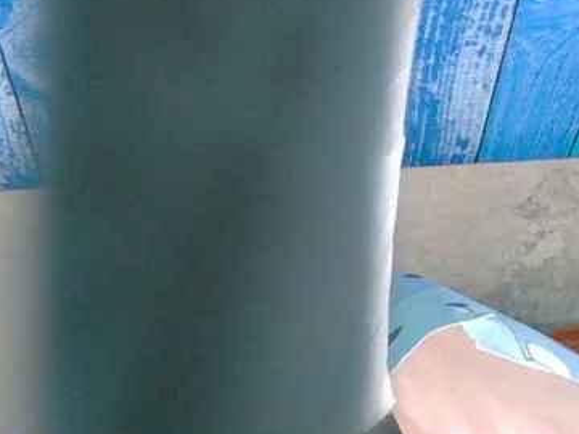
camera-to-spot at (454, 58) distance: 49.9cm
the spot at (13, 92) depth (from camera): 48.4cm
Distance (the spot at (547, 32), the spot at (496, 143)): 11.1cm
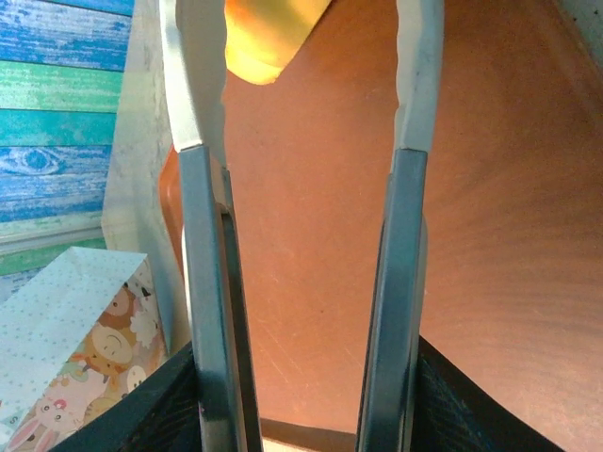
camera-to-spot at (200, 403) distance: 7.4cm
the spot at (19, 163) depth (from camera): 62.0cm
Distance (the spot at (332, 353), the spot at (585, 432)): 12.4cm
